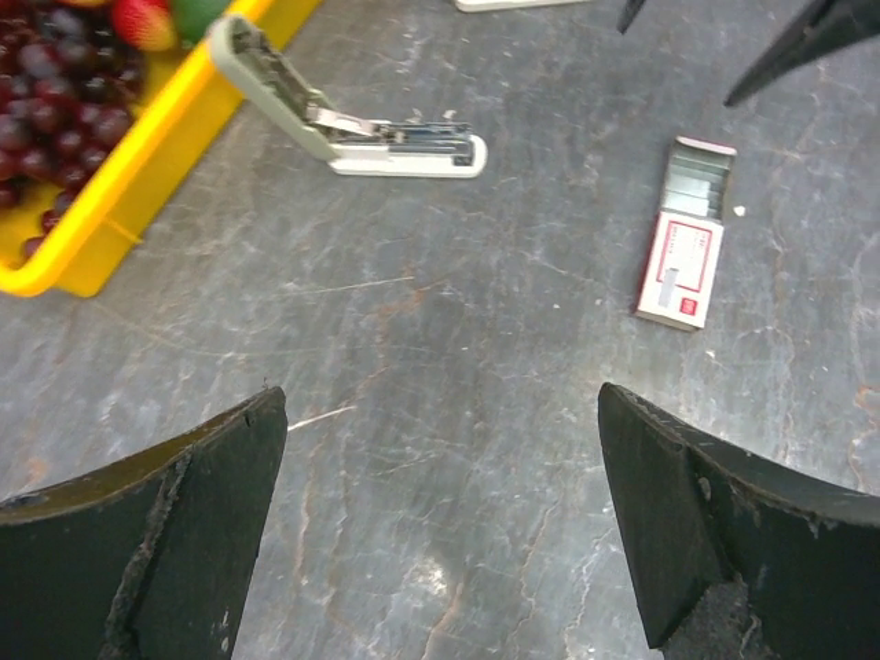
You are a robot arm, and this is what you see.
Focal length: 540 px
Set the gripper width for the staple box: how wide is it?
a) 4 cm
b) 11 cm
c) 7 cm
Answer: a
